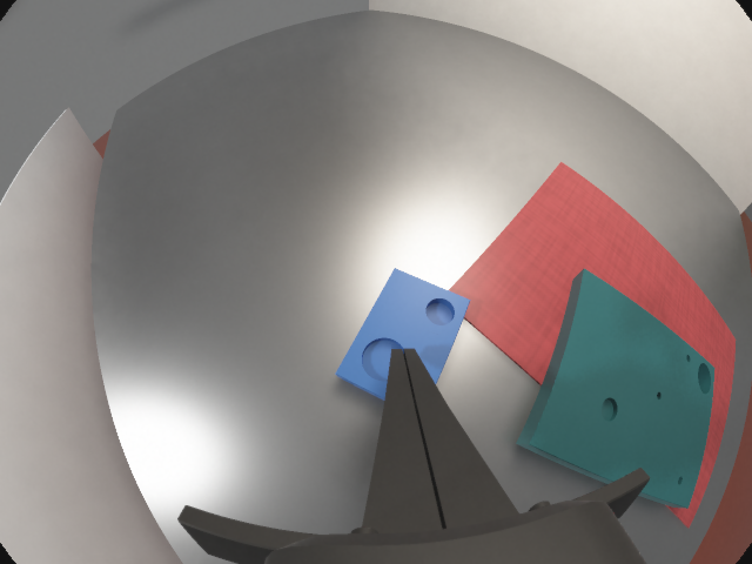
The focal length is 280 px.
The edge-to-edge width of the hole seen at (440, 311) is 1.9cm.
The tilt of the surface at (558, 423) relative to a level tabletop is 0°.
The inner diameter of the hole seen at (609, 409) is 1.7cm.
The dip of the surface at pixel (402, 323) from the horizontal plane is 0°.
